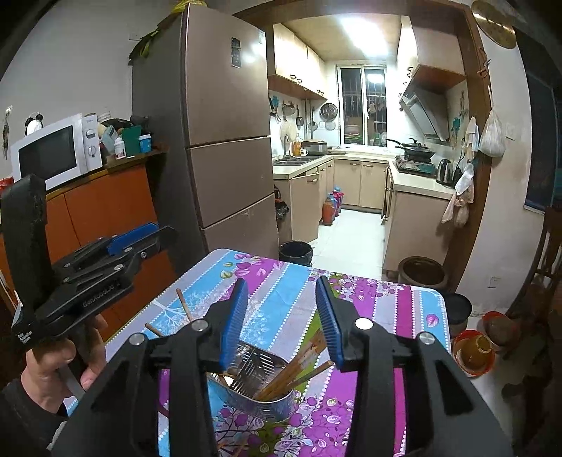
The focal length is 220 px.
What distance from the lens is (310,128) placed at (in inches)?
123.56

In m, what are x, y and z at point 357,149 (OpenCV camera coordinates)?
(1.173, -1.299, 3.035)

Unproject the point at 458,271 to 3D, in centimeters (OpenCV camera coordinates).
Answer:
(120.9, 26.8, 109.8)

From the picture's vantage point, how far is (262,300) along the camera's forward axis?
1.762 ft

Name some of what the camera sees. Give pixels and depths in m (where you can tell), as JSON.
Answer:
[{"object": "brown pot", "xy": [423, 272], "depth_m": 1.339}, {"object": "tall fridge", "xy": [225, 141], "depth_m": 0.881}, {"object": "black bin", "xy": [295, 251], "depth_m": 1.758}, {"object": "microwave", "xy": [53, 151]}, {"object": "metal utensil holder", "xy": [260, 394]}, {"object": "floral tablecloth", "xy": [292, 299], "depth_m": 0.537}]

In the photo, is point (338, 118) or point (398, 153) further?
point (338, 118)

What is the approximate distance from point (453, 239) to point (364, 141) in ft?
7.725

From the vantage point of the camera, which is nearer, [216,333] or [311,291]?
[216,333]

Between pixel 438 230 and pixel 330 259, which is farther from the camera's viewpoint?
pixel 330 259

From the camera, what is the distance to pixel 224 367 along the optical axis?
6.1cm

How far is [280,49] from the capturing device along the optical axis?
1447 millimetres

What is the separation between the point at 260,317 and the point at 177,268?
869mm

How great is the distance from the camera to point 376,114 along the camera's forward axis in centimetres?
274.0

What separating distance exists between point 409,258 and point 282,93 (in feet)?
7.711

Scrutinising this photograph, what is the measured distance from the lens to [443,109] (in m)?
1.317

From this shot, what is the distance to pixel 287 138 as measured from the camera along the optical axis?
2.634 meters

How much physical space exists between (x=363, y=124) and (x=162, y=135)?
119.63 inches

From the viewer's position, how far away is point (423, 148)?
5.352 ft
